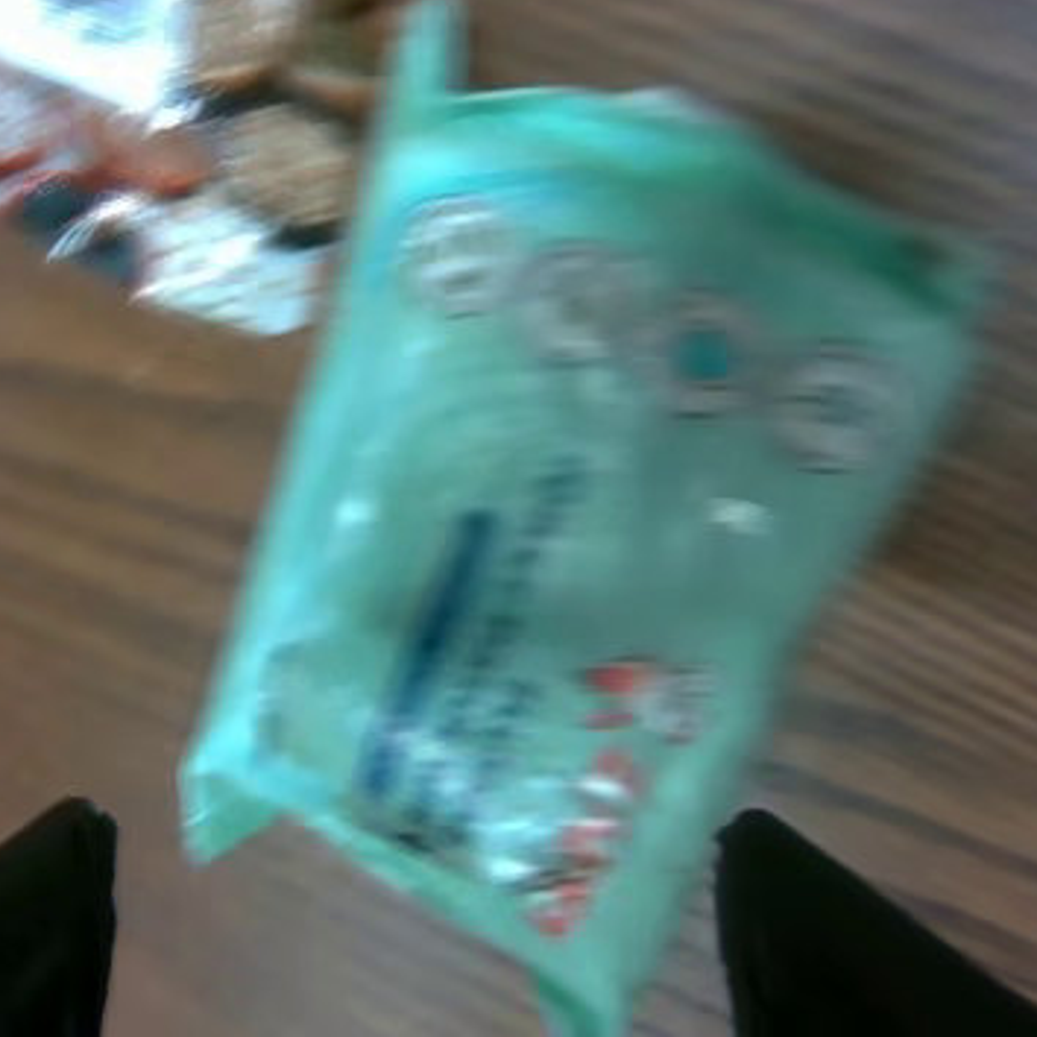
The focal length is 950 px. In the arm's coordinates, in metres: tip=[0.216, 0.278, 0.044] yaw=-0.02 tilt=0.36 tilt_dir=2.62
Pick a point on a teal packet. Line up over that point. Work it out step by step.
Teal packet: pixel (637, 379)
Where the gripper would land: (502, 736)
Gap right in the picture: about 0.013 m
Gap up in the picture: about 0.044 m
Picture right, in the arm's axes = (cos(yaw), sin(yaw)) = (cos(-0.02), sin(-0.02)) = (1.000, -0.020)
Picture up, in the arm's axes = (-sin(yaw), cos(yaw)) = (0.020, 1.000)
Move = gap right * picture right + gap up * picture up = 0.013 * (1.000, -0.020) + 0.044 * (0.020, 1.000) = (0.014, 0.044) m
Target = tip + move = (0.216, 0.278) + (0.014, 0.044) = (0.230, 0.322) m
Distance to move = sqrt(0.014^2 + 0.044^2) = 0.046 m
Lined up before the move (within 0.02 m)? 0.046 >= 0.02, so no
